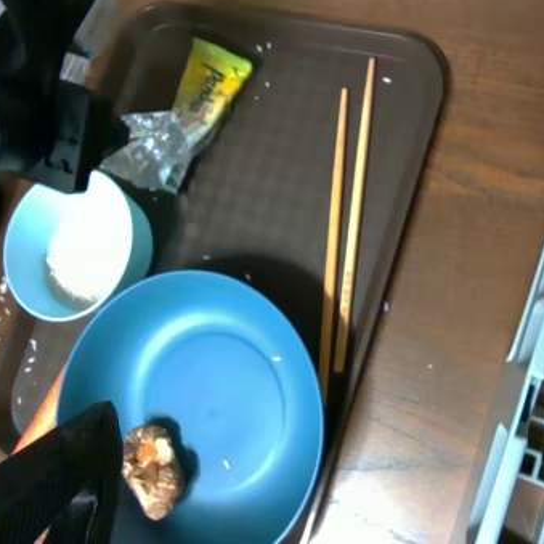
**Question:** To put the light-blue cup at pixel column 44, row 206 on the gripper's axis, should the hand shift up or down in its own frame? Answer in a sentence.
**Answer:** The gripper should go down.

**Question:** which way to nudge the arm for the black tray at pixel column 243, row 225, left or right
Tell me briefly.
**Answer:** Easy: left.

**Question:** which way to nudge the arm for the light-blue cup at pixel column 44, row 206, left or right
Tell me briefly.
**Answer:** Easy: left.

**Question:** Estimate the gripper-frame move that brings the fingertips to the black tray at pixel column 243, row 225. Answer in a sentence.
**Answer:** It's 7.6 cm left, 8.0 cm down and 31.0 cm forward.

